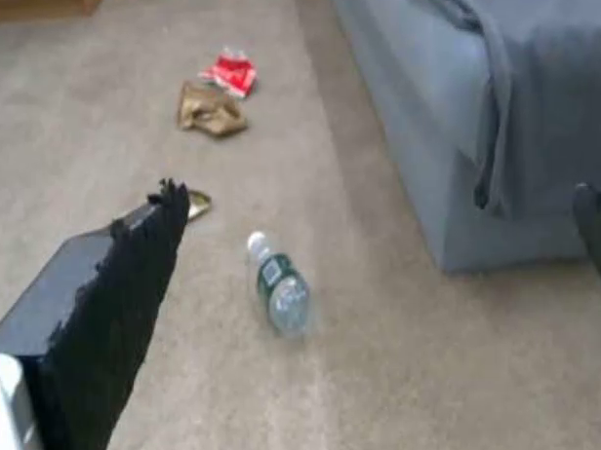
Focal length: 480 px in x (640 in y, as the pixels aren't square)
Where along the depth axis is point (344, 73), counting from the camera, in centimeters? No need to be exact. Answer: Maybe 127 centimeters.
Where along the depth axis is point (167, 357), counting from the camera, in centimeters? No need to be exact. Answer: Maybe 68 centimeters.
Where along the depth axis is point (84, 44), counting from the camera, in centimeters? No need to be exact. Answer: Maybe 146 centimeters.
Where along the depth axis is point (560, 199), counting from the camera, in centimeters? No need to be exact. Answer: Maybe 61 centimeters.
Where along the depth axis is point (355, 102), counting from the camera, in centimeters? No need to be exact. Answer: Maybe 115 centimeters.
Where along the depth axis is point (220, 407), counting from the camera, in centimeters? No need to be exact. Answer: Maybe 63 centimeters.
